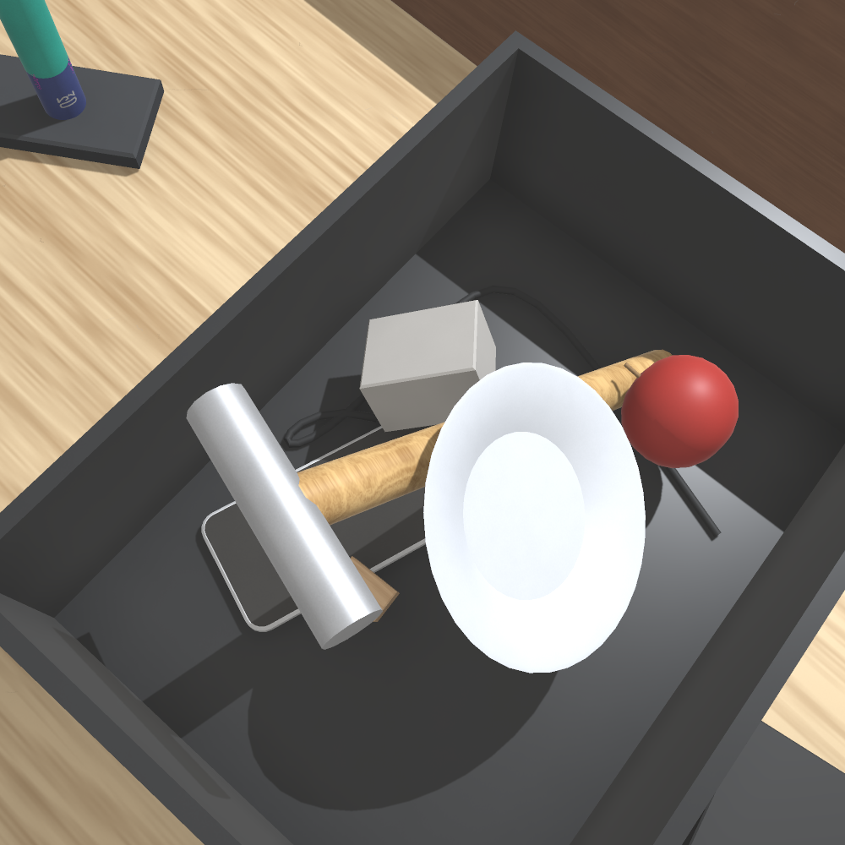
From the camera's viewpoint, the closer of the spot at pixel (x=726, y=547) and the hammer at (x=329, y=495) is the hammer at (x=329, y=495).
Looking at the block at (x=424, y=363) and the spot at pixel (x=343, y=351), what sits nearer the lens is the block at (x=424, y=363).
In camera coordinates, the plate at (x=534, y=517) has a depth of 0.422 m.
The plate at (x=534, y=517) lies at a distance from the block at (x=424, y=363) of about 0.104 m.
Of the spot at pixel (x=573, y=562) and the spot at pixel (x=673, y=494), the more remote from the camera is the spot at pixel (x=673, y=494).
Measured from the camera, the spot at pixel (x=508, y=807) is 0.455 m away.
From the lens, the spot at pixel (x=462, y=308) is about 0.485 m away.
